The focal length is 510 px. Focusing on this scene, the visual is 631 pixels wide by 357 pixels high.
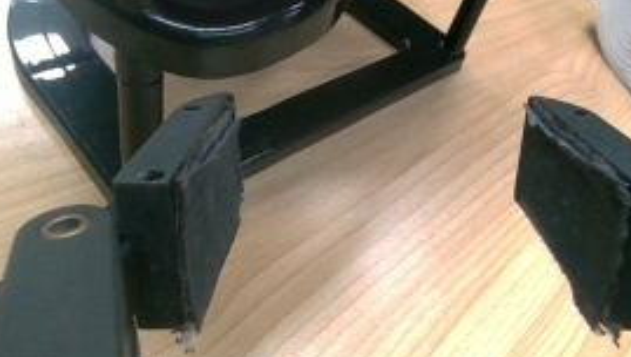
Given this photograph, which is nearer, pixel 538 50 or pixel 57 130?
pixel 57 130

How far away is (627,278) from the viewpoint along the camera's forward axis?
7.8 cm

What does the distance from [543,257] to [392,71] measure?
0.15m

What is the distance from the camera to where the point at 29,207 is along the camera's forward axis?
228 mm

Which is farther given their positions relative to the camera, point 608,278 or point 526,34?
point 526,34

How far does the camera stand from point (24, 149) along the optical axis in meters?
0.25

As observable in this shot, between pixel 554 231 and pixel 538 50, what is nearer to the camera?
pixel 554 231

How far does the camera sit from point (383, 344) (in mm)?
221

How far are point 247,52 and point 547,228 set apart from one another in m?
0.12

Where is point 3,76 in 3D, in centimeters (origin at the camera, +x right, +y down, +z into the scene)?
(-16.4, -5.4, 27.4)

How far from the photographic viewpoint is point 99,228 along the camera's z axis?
74 mm

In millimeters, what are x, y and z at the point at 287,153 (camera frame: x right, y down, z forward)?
(-15, -14, 278)

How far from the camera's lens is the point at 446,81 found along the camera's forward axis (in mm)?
364

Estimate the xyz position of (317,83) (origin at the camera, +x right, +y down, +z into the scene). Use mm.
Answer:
(2, -62, 329)

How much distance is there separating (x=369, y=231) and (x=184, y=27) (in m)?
0.14

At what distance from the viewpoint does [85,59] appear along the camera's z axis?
279 millimetres

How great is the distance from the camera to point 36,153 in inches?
9.71

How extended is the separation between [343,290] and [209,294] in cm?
14.8

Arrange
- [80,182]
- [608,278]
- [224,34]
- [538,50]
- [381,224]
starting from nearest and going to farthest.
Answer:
1. [608,278]
2. [224,34]
3. [80,182]
4. [381,224]
5. [538,50]

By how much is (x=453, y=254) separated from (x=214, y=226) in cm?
19.2

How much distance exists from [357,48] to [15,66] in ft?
0.70

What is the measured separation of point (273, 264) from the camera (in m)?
0.23

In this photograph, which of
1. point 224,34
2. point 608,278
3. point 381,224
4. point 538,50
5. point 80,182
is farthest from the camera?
point 538,50
